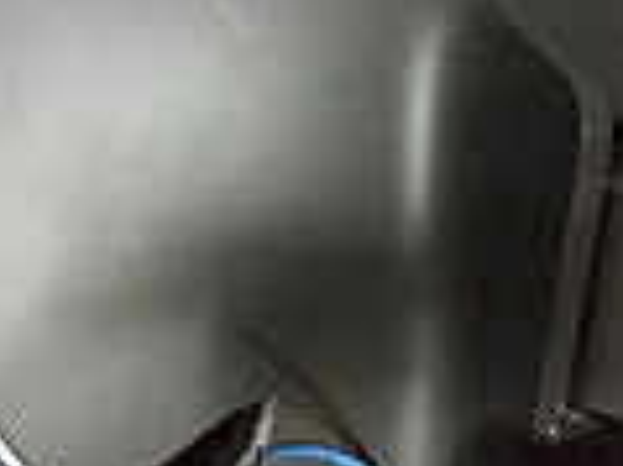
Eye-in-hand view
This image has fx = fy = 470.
How far apart, point to point, are point (515, 154) and point (285, 149) (cm)? Answer: 7.2
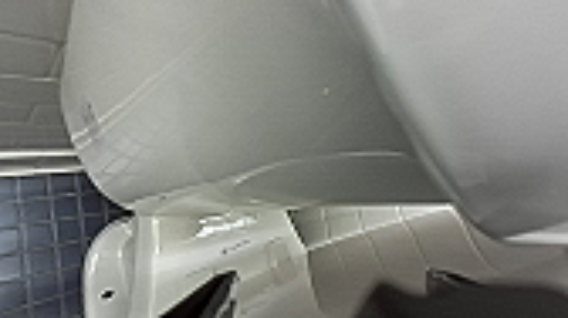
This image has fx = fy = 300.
How far apart, point to point, are point (45, 187) and point (157, 228) (cm)? Answer: 42.6
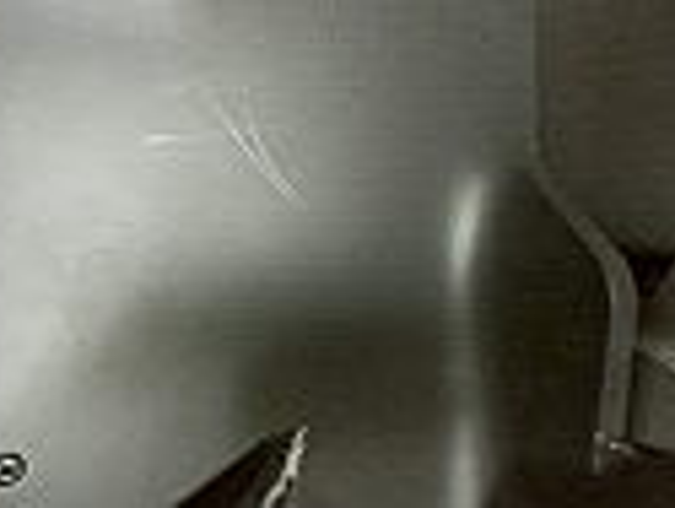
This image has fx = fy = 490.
How far apart, point to point, are point (272, 29) and point (564, 424) (cm)? Answer: 16.3
